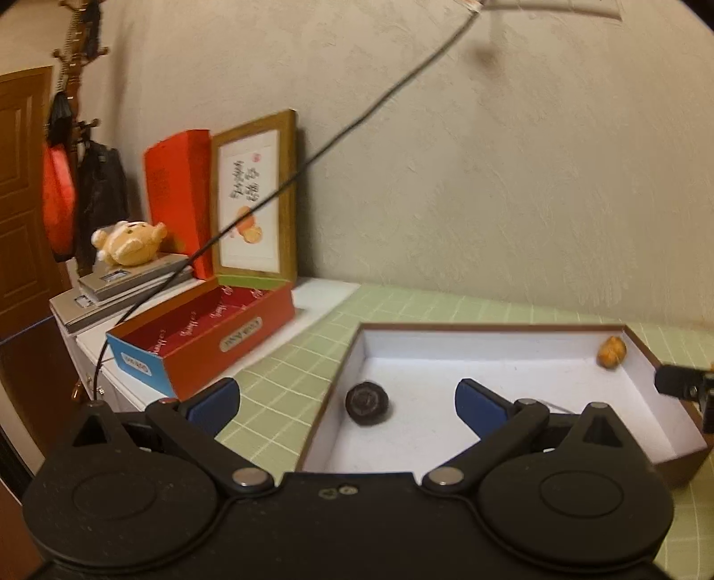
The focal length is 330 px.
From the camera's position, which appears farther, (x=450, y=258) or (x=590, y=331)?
(x=450, y=258)

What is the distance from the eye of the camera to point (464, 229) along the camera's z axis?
51.6 cm

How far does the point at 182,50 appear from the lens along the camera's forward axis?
0.668 m

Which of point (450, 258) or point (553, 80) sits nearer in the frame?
point (553, 80)

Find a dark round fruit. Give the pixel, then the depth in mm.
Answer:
[366,400], 283 mm

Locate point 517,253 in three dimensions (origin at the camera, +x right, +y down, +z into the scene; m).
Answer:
(0.268, -0.078, 0.482)

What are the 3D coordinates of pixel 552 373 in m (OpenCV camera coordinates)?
(0.223, 0.078, 0.314)

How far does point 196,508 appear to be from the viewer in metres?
0.047

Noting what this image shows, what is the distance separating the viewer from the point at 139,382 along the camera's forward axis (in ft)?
1.188

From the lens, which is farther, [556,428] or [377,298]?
[377,298]

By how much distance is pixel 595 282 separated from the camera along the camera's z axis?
0.426m

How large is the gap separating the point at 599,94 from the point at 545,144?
13.3 cm

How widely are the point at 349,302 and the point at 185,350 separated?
11.01 inches

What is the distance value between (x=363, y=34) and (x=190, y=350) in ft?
1.902

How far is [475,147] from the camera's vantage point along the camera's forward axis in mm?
454

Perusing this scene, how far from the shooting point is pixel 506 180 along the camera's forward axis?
0.450 m

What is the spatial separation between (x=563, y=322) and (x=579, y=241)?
133 millimetres

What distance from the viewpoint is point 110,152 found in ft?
2.811

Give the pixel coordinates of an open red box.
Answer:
(209, 330)
